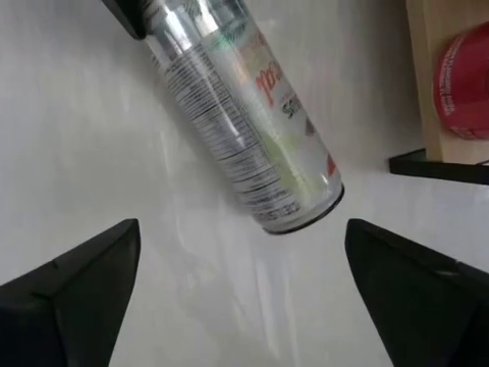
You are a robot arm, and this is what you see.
<question>Measure the sideways offset of the wooden board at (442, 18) from the jaws. I need it in millimetres. A rough figure will do.</question>
<answer>124 millimetres to the right</answer>
<question>State the gripper-frame displacement from the fingertips to the red can. I need it in millimetres. A rough figure will do.</question>
<answer>123 millimetres to the right, 49 millimetres up, 73 millimetres forward</answer>
